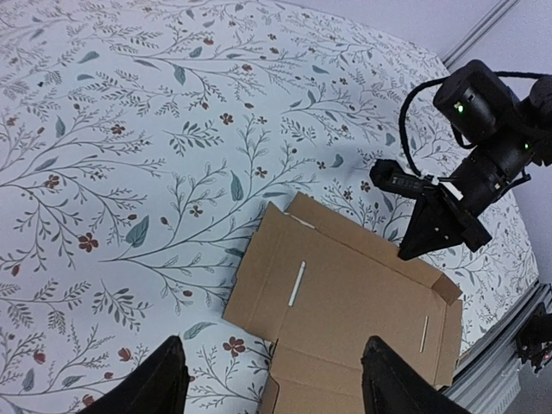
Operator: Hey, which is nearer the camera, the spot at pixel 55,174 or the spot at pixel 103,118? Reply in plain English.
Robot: From the camera's viewpoint, the closer of the spot at pixel 55,174 and the spot at pixel 103,118 is the spot at pixel 55,174.
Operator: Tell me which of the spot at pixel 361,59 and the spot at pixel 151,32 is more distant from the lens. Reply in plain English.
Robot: Seen from the camera, of the spot at pixel 361,59 and the spot at pixel 151,32 the further one is the spot at pixel 361,59.
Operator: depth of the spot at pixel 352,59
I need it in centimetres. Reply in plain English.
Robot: Looking through the camera, the spot at pixel 352,59 is about 50.5 centimetres away.
